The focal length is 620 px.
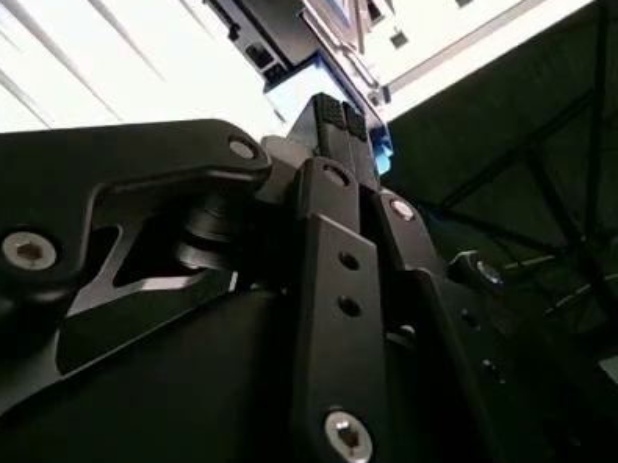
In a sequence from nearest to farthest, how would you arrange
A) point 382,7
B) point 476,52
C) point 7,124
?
point 382,7 → point 476,52 → point 7,124

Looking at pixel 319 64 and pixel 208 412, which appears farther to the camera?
pixel 319 64

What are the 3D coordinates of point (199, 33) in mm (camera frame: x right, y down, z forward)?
(-61, -110, 333)

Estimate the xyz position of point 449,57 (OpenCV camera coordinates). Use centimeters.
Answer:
(7.8, -9.7, 34.0)

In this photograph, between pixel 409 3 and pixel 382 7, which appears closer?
pixel 382 7

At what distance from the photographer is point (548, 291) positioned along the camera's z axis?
155.7cm

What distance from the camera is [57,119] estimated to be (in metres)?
0.367

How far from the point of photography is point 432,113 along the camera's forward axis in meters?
1.273

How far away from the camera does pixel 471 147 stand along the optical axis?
132.0cm

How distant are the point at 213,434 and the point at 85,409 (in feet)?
0.046

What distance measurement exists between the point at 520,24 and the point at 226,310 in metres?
0.299

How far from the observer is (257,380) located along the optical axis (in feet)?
0.253

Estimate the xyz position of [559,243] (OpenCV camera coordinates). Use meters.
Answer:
(0.584, 0.026, 1.466)

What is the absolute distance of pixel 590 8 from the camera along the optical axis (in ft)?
3.704

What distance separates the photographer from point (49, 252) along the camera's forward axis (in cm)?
7.3

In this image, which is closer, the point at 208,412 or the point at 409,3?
the point at 208,412

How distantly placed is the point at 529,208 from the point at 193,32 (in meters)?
1.214

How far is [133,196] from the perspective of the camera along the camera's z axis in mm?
92

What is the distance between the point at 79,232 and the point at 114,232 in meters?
0.019

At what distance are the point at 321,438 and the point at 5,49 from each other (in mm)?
347

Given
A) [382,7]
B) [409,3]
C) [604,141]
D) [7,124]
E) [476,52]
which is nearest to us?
[382,7]

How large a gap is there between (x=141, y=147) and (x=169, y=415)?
0.046 meters

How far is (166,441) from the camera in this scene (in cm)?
6.5
